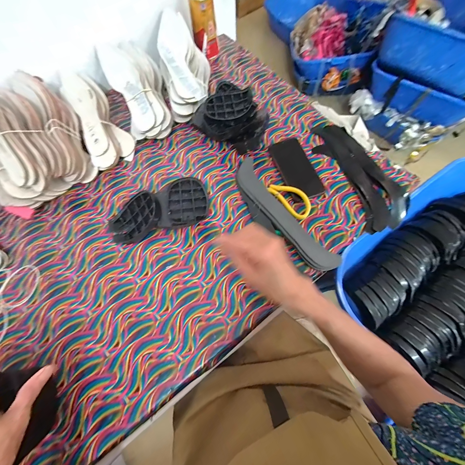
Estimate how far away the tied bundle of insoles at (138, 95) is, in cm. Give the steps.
Edge pixels: (118, 43), (162, 139)
True size across the line of sight ≈ 27.6 cm
Size in pixels = √((162 − 118)² + (139 − 43)²) = 106 px
Focal length ≈ 210 px
Depth = focal length × true size / size in pixels = 210 × 27.6 / 106 = 54.7 cm
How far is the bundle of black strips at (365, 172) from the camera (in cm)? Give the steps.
Edge pixels: (328, 125), (395, 226)
True size across the line of sight ≈ 28.2 cm
Size in pixels = √((395 − 328)² + (226 − 125)²) = 121 px
Depth = focal length × true size / size in pixels = 210 × 28.2 / 121 = 48.9 cm
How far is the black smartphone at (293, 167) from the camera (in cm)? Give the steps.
Edge pixels: (280, 141), (311, 197)
True size across the line of sight ≈ 14.8 cm
Size in pixels = √((311 − 280)² + (197 − 141)²) = 64 px
Depth = focal length × true size / size in pixels = 210 × 14.8 / 64 = 48.6 cm
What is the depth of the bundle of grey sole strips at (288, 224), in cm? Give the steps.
Edge pixels: (238, 168), (329, 270)
True size across the line of sight ≈ 28.5 cm
Size in pixels = √((329 − 238)² + (270 − 168)²) = 137 px
Depth = focal length × true size / size in pixels = 210 × 28.5 / 137 = 43.7 cm
